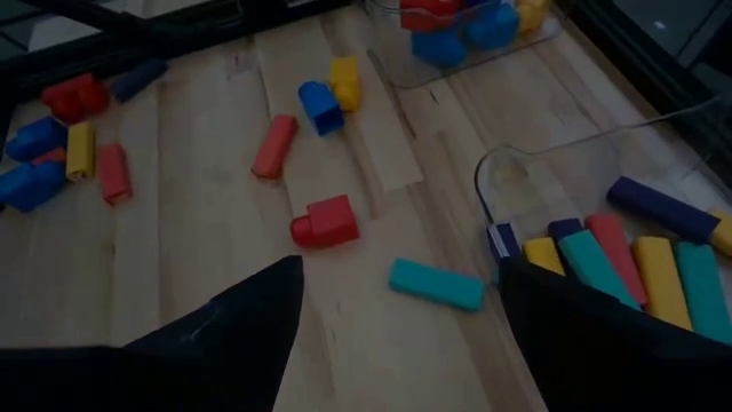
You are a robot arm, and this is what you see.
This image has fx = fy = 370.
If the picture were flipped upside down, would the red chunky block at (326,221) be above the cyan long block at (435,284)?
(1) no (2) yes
(1) no
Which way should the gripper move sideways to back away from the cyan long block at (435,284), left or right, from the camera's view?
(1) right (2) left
(2) left
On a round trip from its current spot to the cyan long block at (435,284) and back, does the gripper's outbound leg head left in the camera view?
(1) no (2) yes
(1) no
